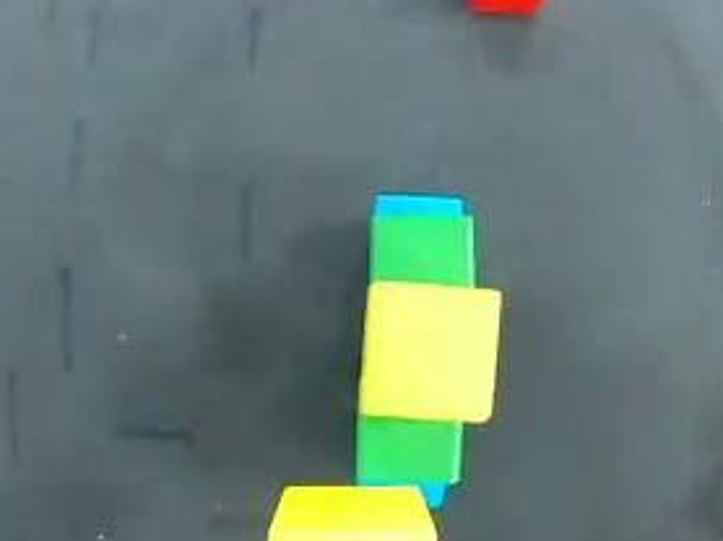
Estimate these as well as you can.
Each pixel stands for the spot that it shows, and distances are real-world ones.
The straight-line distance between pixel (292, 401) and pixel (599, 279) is 0.136 m.
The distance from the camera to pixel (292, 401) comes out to 0.210 m.
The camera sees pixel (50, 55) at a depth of 0.238 m.
